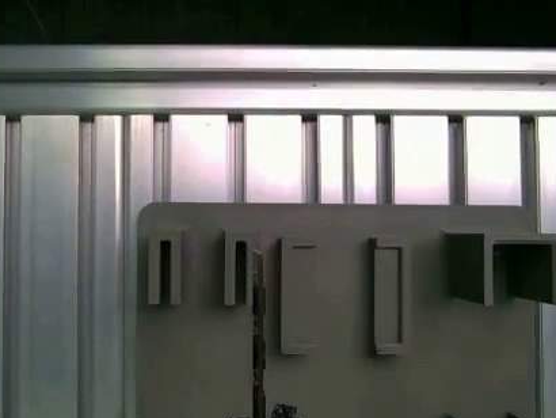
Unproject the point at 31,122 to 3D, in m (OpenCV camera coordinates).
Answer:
(-0.130, -0.046, 0.271)

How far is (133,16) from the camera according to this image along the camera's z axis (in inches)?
40.70

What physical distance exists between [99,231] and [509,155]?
22.3 cm

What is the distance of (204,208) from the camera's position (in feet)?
0.90

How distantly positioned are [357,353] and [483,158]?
0.408ft

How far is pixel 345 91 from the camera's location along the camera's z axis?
0.29 metres

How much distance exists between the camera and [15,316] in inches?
10.48

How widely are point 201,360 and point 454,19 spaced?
1037 millimetres

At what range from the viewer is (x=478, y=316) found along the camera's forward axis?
0.953 feet

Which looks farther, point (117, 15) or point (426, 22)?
point (426, 22)

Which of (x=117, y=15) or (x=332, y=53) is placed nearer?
(x=332, y=53)

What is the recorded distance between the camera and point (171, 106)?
0.919 ft

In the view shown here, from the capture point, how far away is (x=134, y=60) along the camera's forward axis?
0.908 feet

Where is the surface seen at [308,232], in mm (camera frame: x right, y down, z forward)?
(15, 12, 280)

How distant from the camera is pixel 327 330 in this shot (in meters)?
0.28

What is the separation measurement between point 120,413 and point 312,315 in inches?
4.43

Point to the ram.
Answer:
[259, 329]
